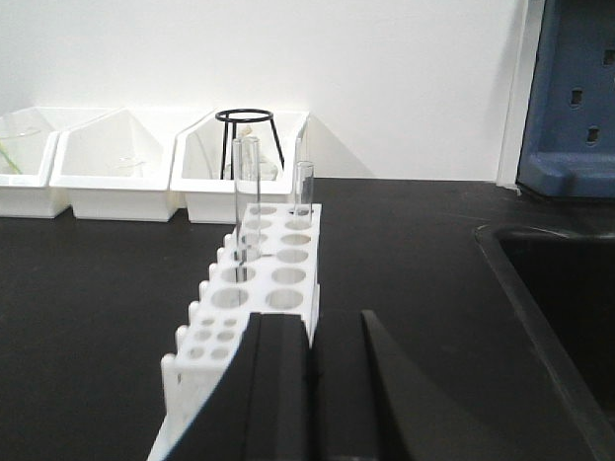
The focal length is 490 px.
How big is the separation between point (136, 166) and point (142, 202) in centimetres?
17.4

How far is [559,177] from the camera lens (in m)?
0.681

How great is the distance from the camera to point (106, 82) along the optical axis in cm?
80.0

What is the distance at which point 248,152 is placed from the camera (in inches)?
12.74

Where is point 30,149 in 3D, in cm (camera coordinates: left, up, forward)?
(40.1, 11.8, 71.3)

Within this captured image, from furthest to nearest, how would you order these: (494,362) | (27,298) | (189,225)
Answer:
(189,225)
(27,298)
(494,362)

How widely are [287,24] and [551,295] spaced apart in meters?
0.534

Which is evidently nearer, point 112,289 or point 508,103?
point 112,289

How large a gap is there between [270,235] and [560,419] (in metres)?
0.242

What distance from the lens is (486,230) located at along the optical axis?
2.054 feet

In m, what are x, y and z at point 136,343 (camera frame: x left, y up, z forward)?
(0.145, -0.096, 0.421)

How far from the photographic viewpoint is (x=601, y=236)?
2.002 feet

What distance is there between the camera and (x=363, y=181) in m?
0.812

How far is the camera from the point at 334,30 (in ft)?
2.414

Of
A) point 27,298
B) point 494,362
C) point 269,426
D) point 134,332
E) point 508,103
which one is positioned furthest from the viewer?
point 508,103

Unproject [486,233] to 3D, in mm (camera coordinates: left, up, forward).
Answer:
(-224, -4, 617)

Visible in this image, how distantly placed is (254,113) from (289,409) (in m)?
0.670

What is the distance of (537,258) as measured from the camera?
0.616 meters

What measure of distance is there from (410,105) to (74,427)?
0.632 m

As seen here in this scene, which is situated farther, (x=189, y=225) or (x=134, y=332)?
(x=189, y=225)

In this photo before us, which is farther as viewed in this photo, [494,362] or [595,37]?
[595,37]

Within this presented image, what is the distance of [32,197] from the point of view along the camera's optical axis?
0.654 m

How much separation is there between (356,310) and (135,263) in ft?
0.844
